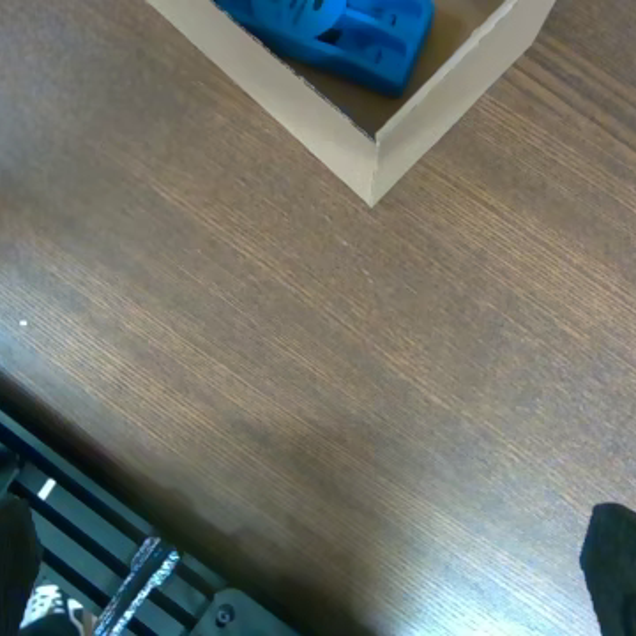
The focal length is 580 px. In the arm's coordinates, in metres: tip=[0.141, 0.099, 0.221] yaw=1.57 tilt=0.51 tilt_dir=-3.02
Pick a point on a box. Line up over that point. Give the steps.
Box: at (315, 108)
Going straight down, the gripper lands at: (341, 407)
Gap right in the image ≈ -0.010 m
Gap up in the image ≈ 0.142 m
Image right, in the arm's axes = (cos(yaw), sin(yaw)) = (cos(1.57), sin(1.57)) = (0.001, 1.000)
Image up, in the arm's axes = (-sin(yaw), cos(yaw)) = (-1.000, 0.001)
Move = gap right · image right + gap up · image up = -0.010 · (0.001, 1.000) + 0.142 · (-1.000, 0.001) = (-0.142, -0.010) m
New position = tip + move = (0.141, 0.099) + (-0.142, -0.010) = (-0.001, 0.089) m
Length of the move = √((-0.142)² + (-0.010)²) = 0.142 m
Lined up before the move (within 0.02 m)? 0.142 ≥ 0.02, so no
